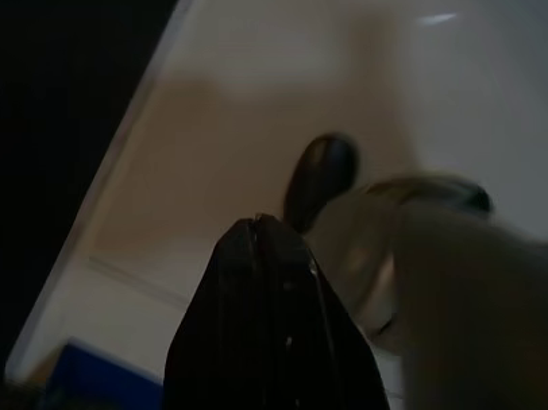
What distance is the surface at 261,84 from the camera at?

63.5 cm

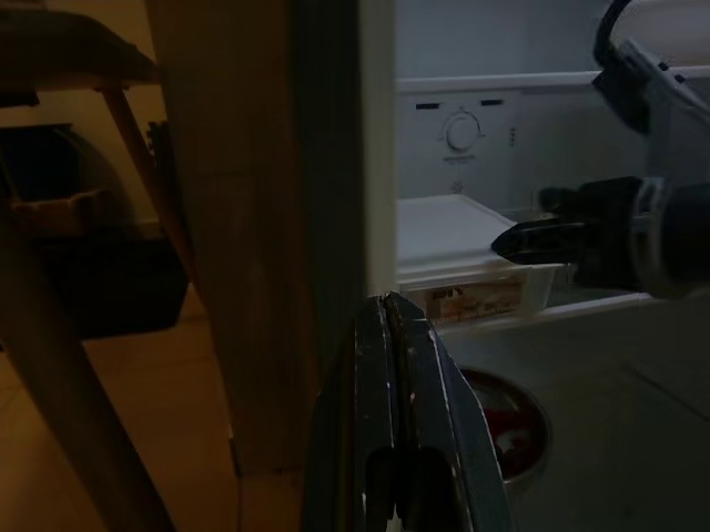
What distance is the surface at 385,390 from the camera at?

7.5 cm

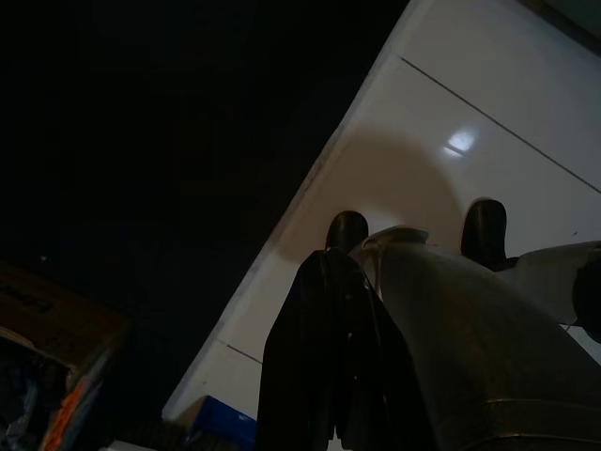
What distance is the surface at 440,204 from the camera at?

67.3 cm

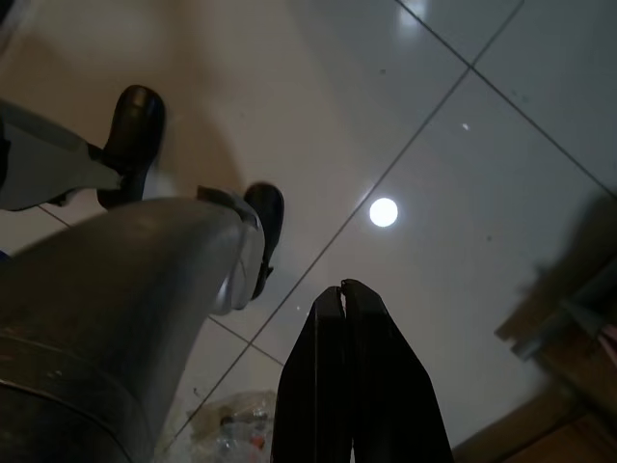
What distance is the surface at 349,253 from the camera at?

62.9 cm

